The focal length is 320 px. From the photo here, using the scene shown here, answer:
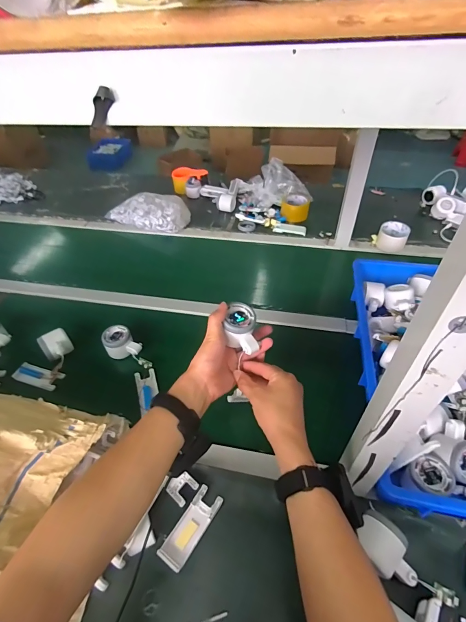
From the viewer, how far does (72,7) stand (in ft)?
0.634

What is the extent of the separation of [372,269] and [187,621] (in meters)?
0.742

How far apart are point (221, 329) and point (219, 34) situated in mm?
359

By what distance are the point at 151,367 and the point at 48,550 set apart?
40.3cm

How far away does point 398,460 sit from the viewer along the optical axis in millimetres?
484

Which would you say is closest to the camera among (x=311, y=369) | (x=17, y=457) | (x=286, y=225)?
(x=17, y=457)

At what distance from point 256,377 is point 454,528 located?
0.349 metres

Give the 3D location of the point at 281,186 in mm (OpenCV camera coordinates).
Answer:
(184, -478, 1234)

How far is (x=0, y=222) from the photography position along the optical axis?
4.026ft

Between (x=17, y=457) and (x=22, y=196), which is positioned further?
(x=22, y=196)

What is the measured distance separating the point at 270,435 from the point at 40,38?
0.430 m

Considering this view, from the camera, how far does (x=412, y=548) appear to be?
1.470 feet

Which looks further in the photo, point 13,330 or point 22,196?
point 22,196

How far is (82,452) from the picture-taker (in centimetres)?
46.4

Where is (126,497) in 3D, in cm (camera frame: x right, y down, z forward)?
(-11.2, 19.6, 33.9)

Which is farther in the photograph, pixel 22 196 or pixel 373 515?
pixel 22 196

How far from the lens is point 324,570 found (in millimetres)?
315

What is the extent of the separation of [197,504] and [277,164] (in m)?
1.123

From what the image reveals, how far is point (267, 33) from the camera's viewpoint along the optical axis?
0.550 feet

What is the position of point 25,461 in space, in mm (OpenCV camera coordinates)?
(-284, 205, 441)

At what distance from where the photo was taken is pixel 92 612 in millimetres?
420

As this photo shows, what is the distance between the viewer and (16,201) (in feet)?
4.779

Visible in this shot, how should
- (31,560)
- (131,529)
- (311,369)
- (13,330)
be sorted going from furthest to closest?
(13,330) → (311,369) → (131,529) → (31,560)
